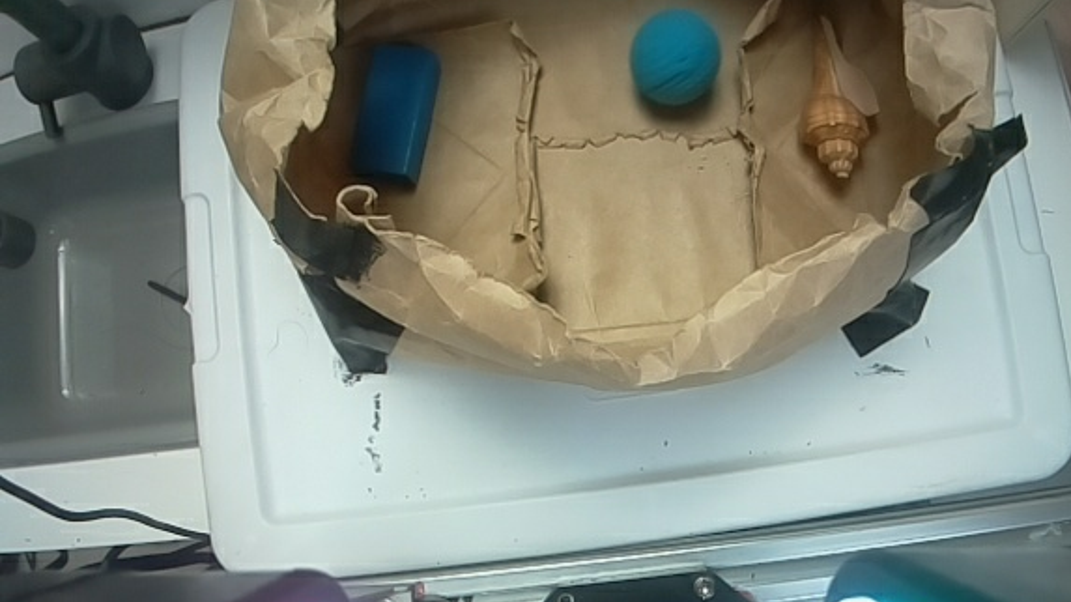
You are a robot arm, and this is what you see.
[request] Measuring each object's horizontal distance from the right edge of the image, which is closer, the round blue ball or the flat blue block at (393, 109)?
[reply] The round blue ball.
[request] To reach the round blue ball starting at the flat blue block at (393, 109), which would be the wrong way to move in the image, left or right?
[reply] Left.
